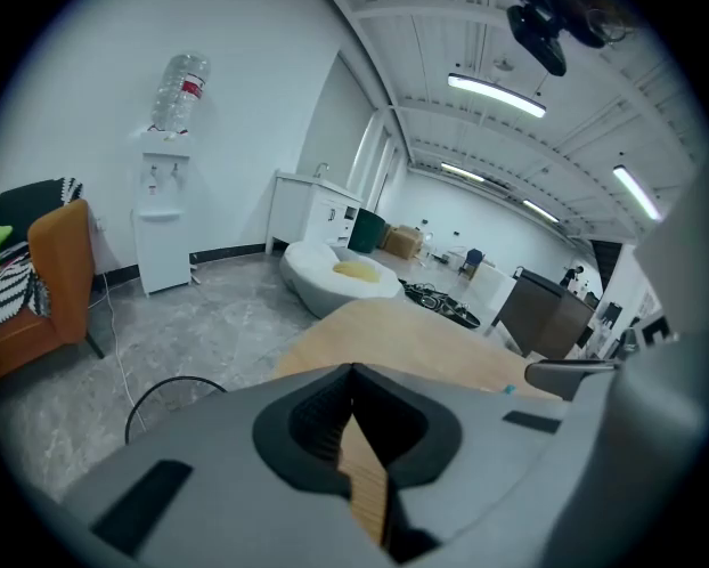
How far is the point at (x=498, y=349) from me, looking through this camera in cm? No need to be exact.
35 centimeters.

Say the depth of the point at (x=236, y=226). (Unit: cm) No need to be exact.
120 centimeters.

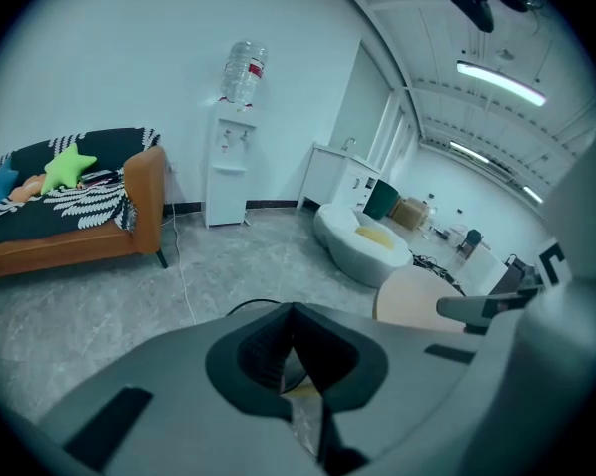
How far is the point at (x=321, y=185) from me, looking through this camera in cm? No need to be exact.
152 centimeters.

Say the depth of the point at (x=427, y=241). (Unit: cm) No need to be exact.
268 centimeters.

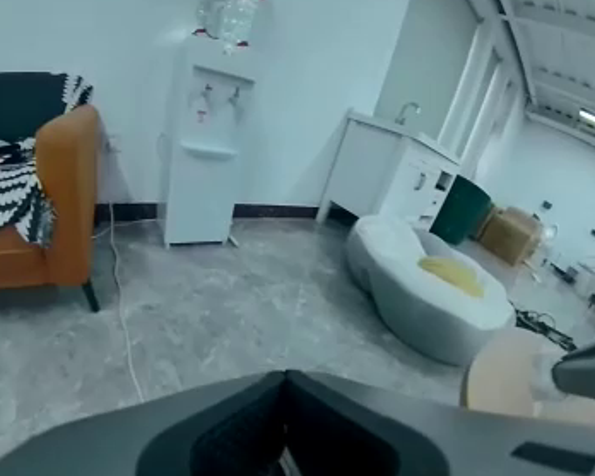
How far is the point at (x=113, y=86) from me, looking through this camera in cm? No need to be exact.
80 centimeters.

Say the depth of the point at (x=289, y=274). (Unit: cm) No need to be exact.
114 centimeters.

